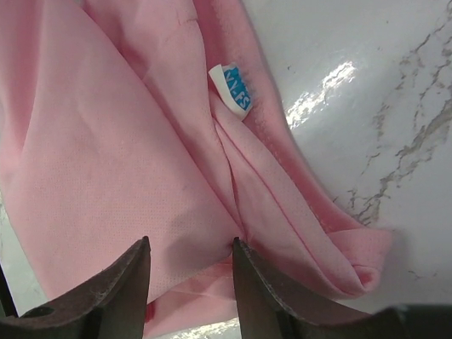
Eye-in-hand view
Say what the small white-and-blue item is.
It is a label or tag attached to the pink cloth.
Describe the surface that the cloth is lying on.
A shiny white surface with grey marbling
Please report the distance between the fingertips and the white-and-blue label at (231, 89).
2.8 in
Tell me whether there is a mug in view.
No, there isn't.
